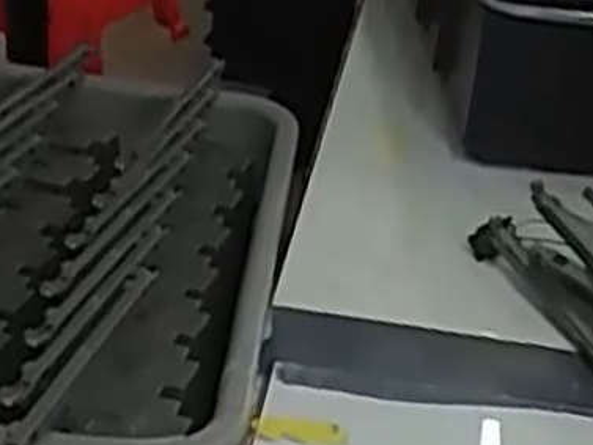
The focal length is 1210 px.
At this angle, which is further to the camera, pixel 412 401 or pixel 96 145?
pixel 96 145

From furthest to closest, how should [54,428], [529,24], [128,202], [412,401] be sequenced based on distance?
[529,24]
[128,202]
[412,401]
[54,428]

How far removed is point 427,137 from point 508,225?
0.719ft

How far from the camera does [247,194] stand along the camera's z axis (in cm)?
70.1

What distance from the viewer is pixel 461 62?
847 mm

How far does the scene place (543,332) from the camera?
1.972 ft

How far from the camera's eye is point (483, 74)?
32.20 inches

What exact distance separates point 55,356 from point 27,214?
18.6 cm

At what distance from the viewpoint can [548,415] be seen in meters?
0.538

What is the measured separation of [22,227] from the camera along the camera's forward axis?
653mm

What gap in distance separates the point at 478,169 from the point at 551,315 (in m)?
0.179

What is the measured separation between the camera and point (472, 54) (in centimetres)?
81.6

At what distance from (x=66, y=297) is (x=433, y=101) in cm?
39.0

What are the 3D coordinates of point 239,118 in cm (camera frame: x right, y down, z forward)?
(-3.5, -6.5, 77.5)

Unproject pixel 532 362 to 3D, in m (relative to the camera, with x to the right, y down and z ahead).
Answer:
(0.117, 0.069, 0.587)

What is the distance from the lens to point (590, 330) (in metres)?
0.584

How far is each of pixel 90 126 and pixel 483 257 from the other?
0.255m

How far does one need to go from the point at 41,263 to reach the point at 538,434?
26.8 centimetres

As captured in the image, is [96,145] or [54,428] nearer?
[54,428]

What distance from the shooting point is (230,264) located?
635mm

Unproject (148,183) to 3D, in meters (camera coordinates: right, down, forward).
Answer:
(-0.076, -0.020, 0.642)

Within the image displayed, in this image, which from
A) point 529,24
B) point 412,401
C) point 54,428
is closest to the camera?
point 54,428

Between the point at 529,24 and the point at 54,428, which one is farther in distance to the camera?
the point at 529,24
